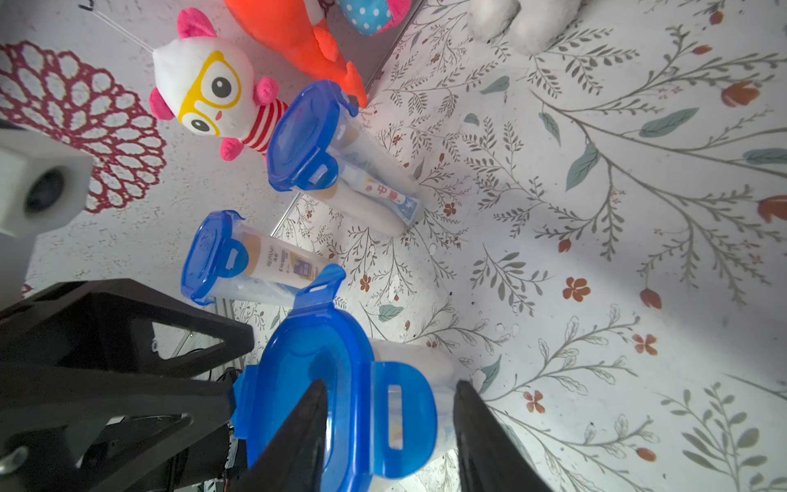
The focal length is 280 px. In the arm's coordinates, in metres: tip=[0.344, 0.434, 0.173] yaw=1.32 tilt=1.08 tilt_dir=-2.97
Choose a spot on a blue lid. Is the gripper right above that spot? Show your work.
Blue lid: at (301, 165)
Where the gripper would land: (516, 394)
Error right in the picture ~ -0.079 m
Error up in the picture ~ 0.136 m
Picture right, in the arm's axes = (cos(yaw), sin(yaw)) = (cos(1.32), sin(1.32)) = (0.248, 0.969)
Picture up, in the arm's axes = (-sin(yaw), cos(yaw)) = (-0.969, 0.248)
Move = error right * picture right + error up * picture up = -0.079 * (0.248, 0.969) + 0.136 * (-0.969, 0.248) = (-0.151, -0.043) m
Target = tip + move = (0.344, 0.434) + (-0.151, -0.043) = (0.193, 0.391) m
Length of the move = sqrt((-0.151)**2 + (-0.043)**2) = 0.157 m
Lined up (within 0.02 m)? 0.157 >= 0.02, so no
